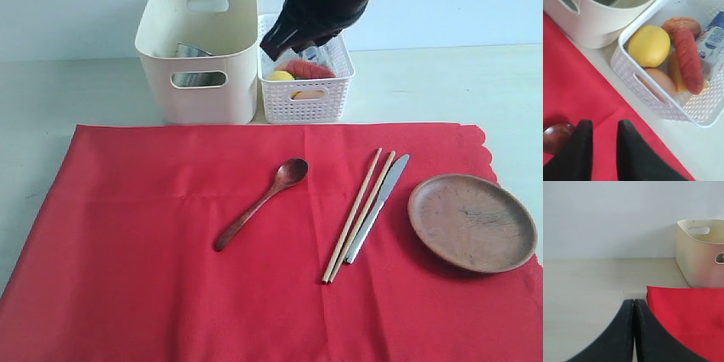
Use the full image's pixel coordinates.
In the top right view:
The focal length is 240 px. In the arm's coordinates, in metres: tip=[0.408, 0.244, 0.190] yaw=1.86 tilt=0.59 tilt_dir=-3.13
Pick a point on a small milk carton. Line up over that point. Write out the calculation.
Small milk carton: pixel (718, 36)
Spot straight below the gripper: (574, 126)
Error right in the image ≈ 0.200 m
Error up in the image ≈ 0.128 m
Image right, in the arm's axes = (cos(yaw), sin(yaw)) = (cos(1.86), sin(1.86)) = (-0.285, 0.958)
Image up, in the arm's axes = (-sin(yaw), cos(yaw)) = (-0.958, -0.285)
Move = error right × image right + error up × image up = 0.200 × (-0.285, 0.958) + 0.128 × (-0.958, -0.285) = (-0.180, 0.155) m
Target = tip + move = (0.408, 0.244) + (-0.180, 0.155) = (0.228, 0.399) m
Length of the move = √((-0.180)² + 0.155²) = 0.238 m
Lined up already (within 0.02 m)? 0.238 ≥ 0.02, so no
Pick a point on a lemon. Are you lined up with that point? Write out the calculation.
Lemon: pixel (648, 45)
Spot straight below the gripper: (574, 126)
Error right in the image ≈ 0.092 m
Error up in the image ≈ 0.107 m
Image right, in the arm's axes = (cos(yaw), sin(yaw)) = (cos(1.86), sin(1.86)) = (-0.285, 0.958)
Image up, in the arm's axes = (-sin(yaw), cos(yaw)) = (-0.958, -0.285)
Move = error right × image right + error up × image up = 0.092 × (-0.285, 0.958) + 0.107 × (-0.958, -0.285) = (-0.129, 0.058) m
Target = tip + move = (0.408, 0.244) + (-0.129, 0.058) = (0.279, 0.302) m
Length of the move = √((-0.129)² + 0.058²) = 0.141 m
Lined up (within 0.02 m)? 0.141 ≥ 0.02, so no
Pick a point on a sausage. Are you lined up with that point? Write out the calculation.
Sausage: pixel (688, 61)
Spot straight below the gripper: (574, 126)
Error right in the image ≈ 0.145 m
Error up in the image ≈ 0.086 m
Image right, in the arm's axes = (cos(yaw), sin(yaw)) = (cos(1.86), sin(1.86)) = (-0.285, 0.958)
Image up, in the arm's axes = (-sin(yaw), cos(yaw)) = (-0.958, -0.285)
Move = error right × image right + error up × image up = 0.145 × (-0.285, 0.958) + 0.086 × (-0.958, -0.285) = (-0.124, 0.114) m
Target = tip + move = (0.408, 0.244) + (-0.124, 0.114) = (0.284, 0.358) m
Length of the move = √((-0.124)² + 0.114²) = 0.168 m
Lined up (within 0.02 m)? 0.168 ≥ 0.02, so no
